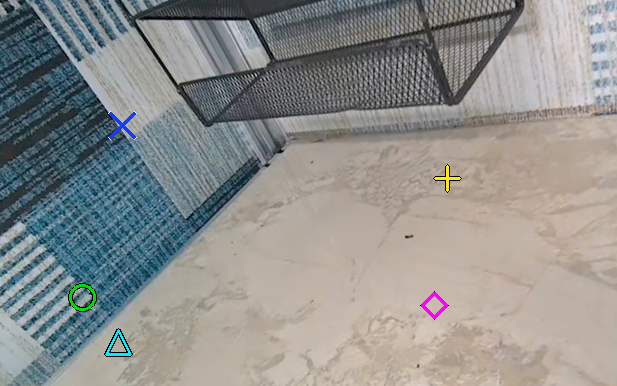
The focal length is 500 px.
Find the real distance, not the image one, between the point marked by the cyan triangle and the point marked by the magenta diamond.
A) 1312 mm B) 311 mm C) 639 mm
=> B
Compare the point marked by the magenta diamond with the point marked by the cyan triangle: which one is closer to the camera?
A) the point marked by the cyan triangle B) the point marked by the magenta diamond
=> B
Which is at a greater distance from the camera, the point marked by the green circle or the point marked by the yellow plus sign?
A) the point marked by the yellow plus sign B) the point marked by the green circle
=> B
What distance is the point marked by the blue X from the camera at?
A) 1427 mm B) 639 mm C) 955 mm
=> B
